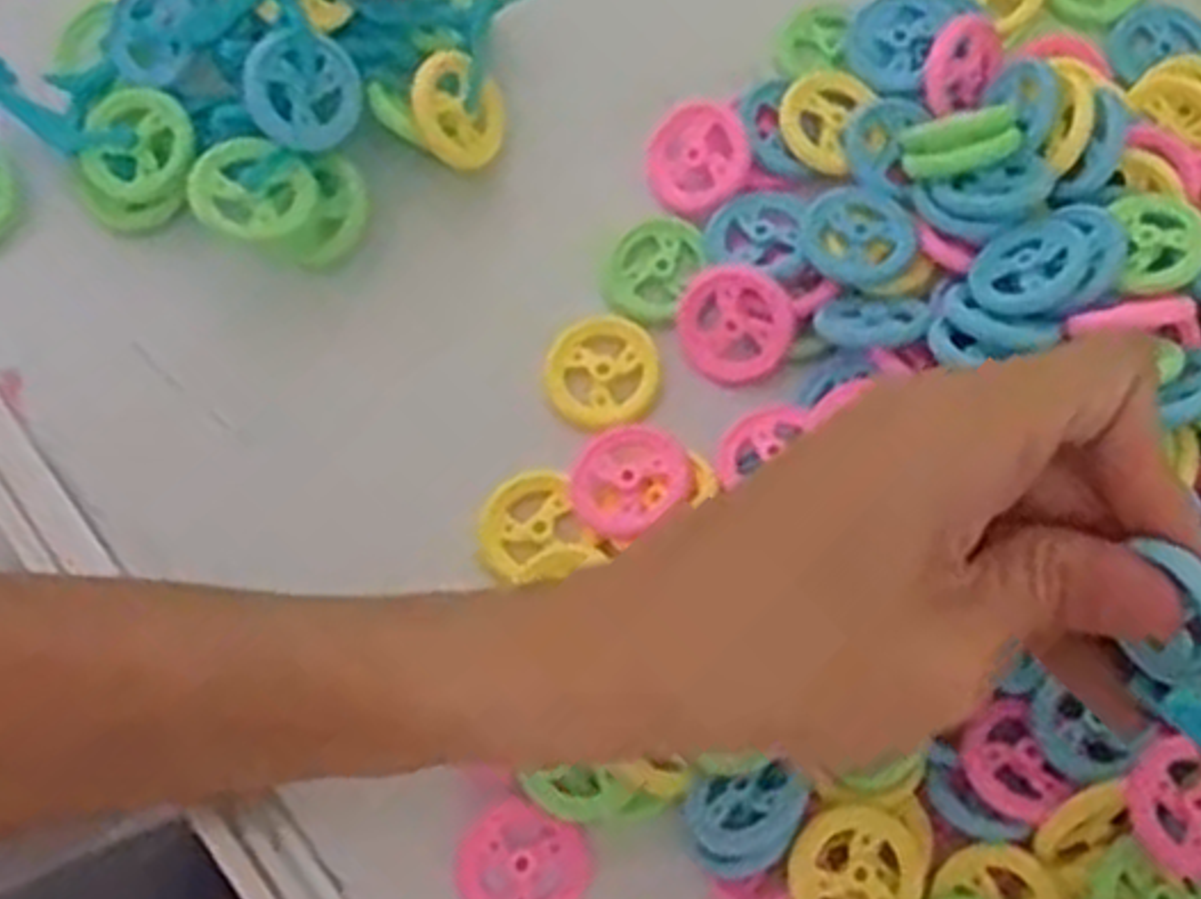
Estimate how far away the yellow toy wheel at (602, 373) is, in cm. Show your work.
Edge pixels: (601, 313), (601, 432)
Physical span ≈ 3.0 cm
Span in pixels = 432 − 313 = 119 px
Focal length ≈ 1530 px
Depth = focal length × physical span ÷ span in pixels = 1530 × 3.0 ÷ 119 = 38.6 cm
